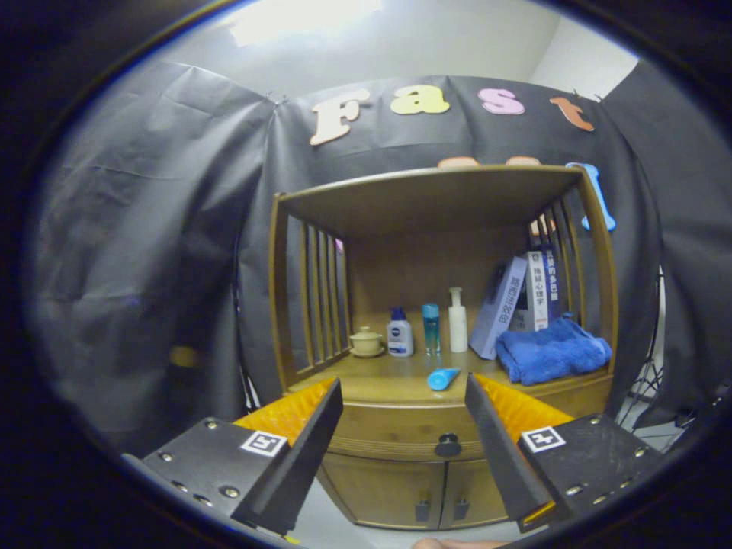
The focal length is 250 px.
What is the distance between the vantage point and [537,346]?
31.4cm

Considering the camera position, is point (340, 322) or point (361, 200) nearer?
point (361, 200)

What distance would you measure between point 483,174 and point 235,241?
0.813m

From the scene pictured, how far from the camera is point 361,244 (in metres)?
0.746

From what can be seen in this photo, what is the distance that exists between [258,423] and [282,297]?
35.2 cm

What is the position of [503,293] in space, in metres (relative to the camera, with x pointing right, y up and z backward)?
(0.290, -0.046, -0.472)

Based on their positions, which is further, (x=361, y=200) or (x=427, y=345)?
(x=427, y=345)

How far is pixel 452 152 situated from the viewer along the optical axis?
0.704m

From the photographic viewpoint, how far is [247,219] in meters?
0.828

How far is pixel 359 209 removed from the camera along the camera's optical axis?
0.529 m

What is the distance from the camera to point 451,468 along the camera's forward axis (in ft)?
0.893

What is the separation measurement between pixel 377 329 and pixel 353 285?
16.4 centimetres

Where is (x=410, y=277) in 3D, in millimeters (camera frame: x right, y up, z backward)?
(124, -11, -691)

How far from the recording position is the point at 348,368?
511 mm

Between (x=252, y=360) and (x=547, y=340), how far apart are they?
0.865 metres

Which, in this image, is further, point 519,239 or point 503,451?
point 519,239

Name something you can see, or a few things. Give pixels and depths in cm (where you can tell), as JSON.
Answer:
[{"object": "folded blue towel", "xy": [551, 351], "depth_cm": 28.2}, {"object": "blue tube", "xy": [443, 377], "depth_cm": 34.7}, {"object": "wooden cabinet", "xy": [385, 488]}, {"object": "lidded ceramic cup", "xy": [367, 341], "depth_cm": 60.6}, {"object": "countertop", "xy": [393, 381], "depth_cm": 40.8}]

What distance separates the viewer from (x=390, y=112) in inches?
30.95
